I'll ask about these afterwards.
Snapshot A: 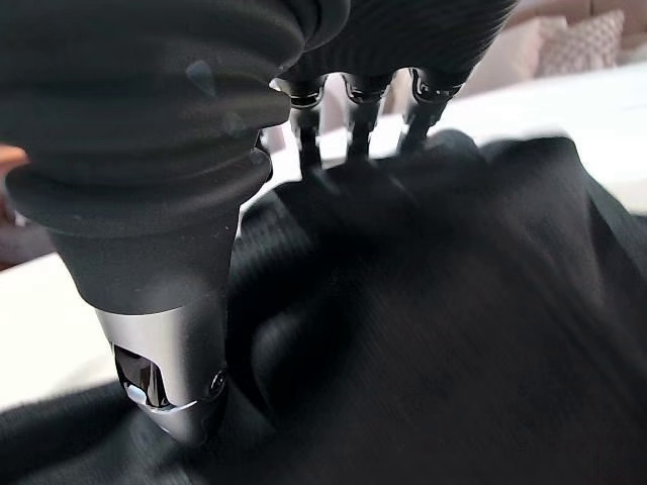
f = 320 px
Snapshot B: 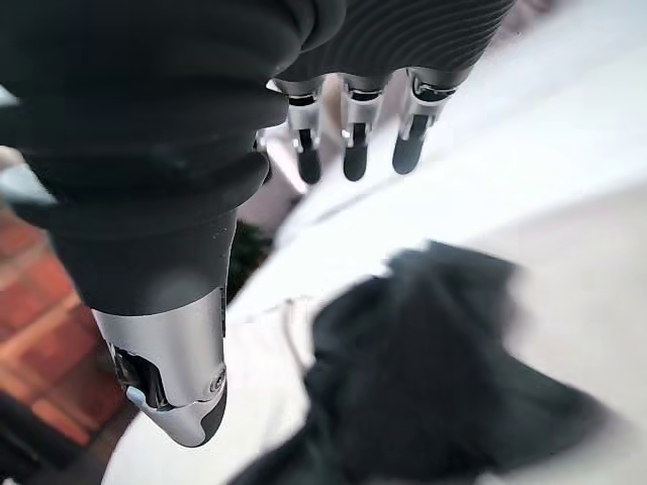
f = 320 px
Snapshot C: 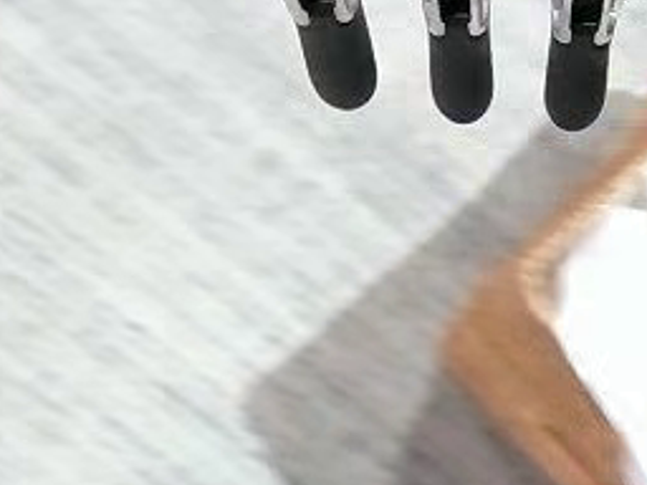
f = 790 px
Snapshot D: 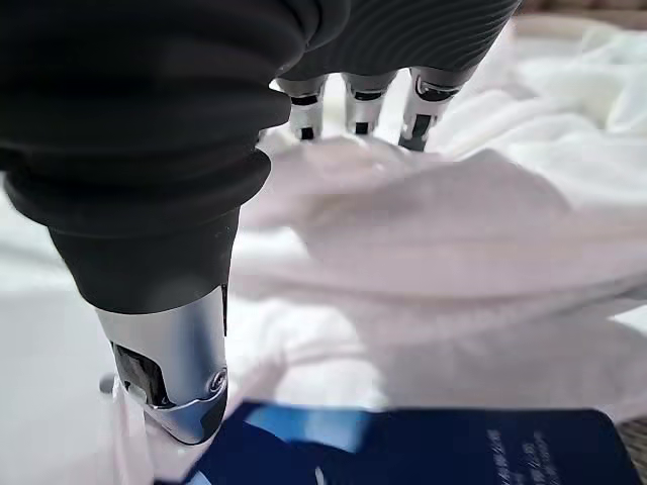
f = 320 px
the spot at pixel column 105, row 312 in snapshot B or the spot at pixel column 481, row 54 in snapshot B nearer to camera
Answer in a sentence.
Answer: Of the spot at pixel column 481, row 54 in snapshot B and the spot at pixel column 105, row 312 in snapshot B, the one nearer the lens is the spot at pixel column 105, row 312 in snapshot B.
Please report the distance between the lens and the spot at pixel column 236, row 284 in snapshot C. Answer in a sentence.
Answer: The spot at pixel column 236, row 284 in snapshot C appears at a camera distance of 61.4 centimetres.
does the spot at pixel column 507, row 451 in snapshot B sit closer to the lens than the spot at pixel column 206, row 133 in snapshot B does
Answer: no
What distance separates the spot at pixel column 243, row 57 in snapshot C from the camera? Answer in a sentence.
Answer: The spot at pixel column 243, row 57 in snapshot C has a depth from the camera of 65.9 centimetres.
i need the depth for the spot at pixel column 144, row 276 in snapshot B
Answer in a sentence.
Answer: Measured from the camera, the spot at pixel column 144, row 276 in snapshot B is 6.1 centimetres away.
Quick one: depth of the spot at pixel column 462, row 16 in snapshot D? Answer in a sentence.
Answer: The picture puts the spot at pixel column 462, row 16 in snapshot D at a depth of 8.0 centimetres.
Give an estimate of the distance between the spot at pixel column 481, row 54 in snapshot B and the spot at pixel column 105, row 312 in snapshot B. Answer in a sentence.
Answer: The 3D distance between the spot at pixel column 481, row 54 in snapshot B and the spot at pixel column 105, row 312 in snapshot B comes to 12.6 centimetres.
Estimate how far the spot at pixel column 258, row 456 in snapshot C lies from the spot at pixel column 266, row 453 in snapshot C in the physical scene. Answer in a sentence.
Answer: The distance of the spot at pixel column 266, row 453 in snapshot C from the spot at pixel column 258, row 456 in snapshot C is about 0.5 centimetres.
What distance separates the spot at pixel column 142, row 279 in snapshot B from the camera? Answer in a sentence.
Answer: From where the picture was taken, the spot at pixel column 142, row 279 in snapshot B is about 6.1 centimetres away.
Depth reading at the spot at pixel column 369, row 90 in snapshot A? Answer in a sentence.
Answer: Along the camera's viewing axis, the spot at pixel column 369, row 90 in snapshot A is 13.2 centimetres out.
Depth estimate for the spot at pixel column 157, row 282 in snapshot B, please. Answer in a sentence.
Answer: The range from the camera to the spot at pixel column 157, row 282 in snapshot B is 6.2 centimetres.
